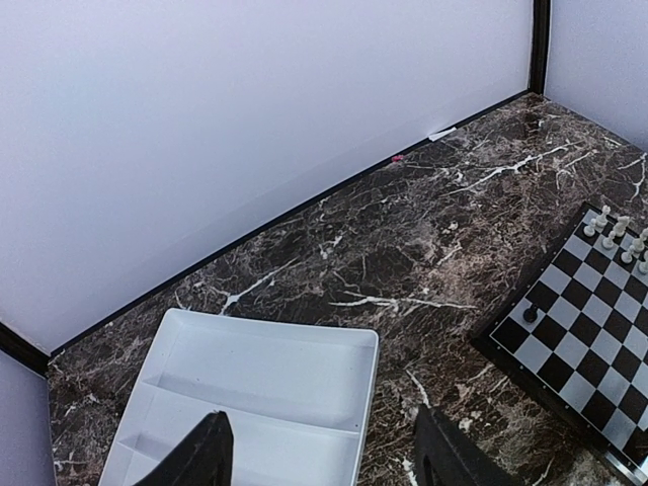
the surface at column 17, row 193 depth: 32 cm
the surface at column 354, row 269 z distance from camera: 43 cm
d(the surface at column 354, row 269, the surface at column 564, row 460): 33 cm
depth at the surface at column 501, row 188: 46 cm
